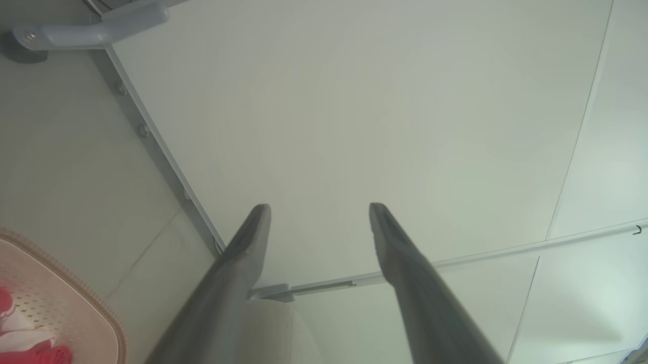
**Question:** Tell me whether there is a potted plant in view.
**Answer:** No, there is no potted plant in view.

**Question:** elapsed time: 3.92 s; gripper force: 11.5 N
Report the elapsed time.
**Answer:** 3.92 s

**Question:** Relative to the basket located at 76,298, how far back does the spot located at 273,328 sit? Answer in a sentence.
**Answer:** The range offset of the spot located at 273,328 beyond the basket located at 76,298 is 11 inches.

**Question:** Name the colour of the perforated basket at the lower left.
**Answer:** The basket is pale pink.

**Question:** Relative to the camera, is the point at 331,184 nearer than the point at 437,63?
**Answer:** No

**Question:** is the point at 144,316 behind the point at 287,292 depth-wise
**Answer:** No

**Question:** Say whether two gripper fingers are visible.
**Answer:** Yes, two are visible.

